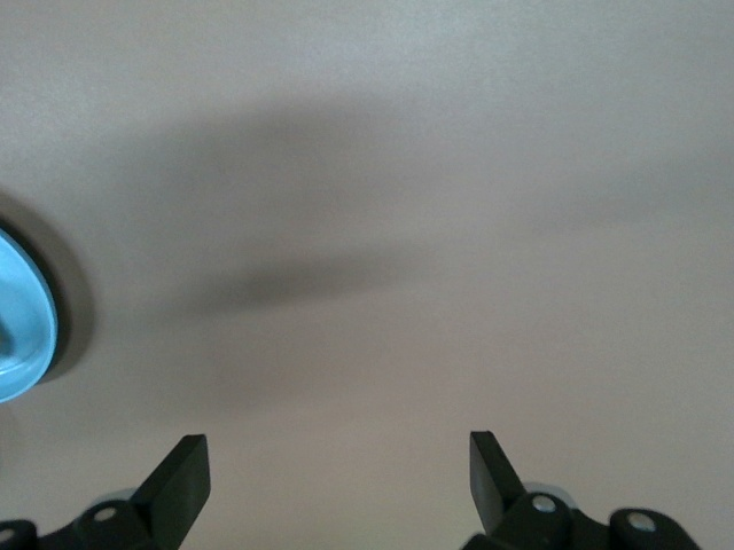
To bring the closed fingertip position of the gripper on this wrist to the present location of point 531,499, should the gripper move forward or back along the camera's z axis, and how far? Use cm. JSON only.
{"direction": "back", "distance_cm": 5.7}

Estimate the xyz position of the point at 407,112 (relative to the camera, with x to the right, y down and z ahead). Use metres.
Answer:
(0.027, -0.118, 0.319)

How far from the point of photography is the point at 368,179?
33.8cm

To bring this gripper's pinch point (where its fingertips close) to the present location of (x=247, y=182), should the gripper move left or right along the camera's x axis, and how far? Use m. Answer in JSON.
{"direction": "left", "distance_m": 0.083}

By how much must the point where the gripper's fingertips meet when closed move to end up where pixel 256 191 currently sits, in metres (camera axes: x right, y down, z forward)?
(-0.076, -0.125, 0.177)

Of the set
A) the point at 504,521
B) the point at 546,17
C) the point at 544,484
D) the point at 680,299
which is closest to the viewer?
the point at 504,521

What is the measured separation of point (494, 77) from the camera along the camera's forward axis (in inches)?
12.22

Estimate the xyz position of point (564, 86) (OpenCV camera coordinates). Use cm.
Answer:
(13.9, -13.6, 31.3)

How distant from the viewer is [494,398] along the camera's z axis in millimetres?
425

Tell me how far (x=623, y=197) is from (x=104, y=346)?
457 millimetres

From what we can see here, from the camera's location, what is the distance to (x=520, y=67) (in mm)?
308

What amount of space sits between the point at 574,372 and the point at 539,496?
344mm

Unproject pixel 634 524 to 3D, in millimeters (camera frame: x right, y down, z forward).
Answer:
(57, 53, 95)

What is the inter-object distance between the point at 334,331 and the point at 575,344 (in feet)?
0.717

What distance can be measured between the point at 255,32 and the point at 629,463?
530 mm

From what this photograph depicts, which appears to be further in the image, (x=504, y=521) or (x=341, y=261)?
(x=341, y=261)

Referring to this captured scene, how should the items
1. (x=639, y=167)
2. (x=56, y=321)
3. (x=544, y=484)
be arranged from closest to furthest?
1. (x=639, y=167)
2. (x=56, y=321)
3. (x=544, y=484)

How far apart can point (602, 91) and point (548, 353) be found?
22.3cm

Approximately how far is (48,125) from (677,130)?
0.461 m

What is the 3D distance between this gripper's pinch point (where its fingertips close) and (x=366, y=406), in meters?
0.271

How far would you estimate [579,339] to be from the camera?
40.0cm

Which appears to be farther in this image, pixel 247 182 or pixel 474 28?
pixel 247 182

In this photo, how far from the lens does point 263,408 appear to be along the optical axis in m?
0.426

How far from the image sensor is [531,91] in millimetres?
314

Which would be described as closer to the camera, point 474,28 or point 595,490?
point 474,28

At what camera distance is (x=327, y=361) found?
40.5cm

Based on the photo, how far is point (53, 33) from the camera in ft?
0.969
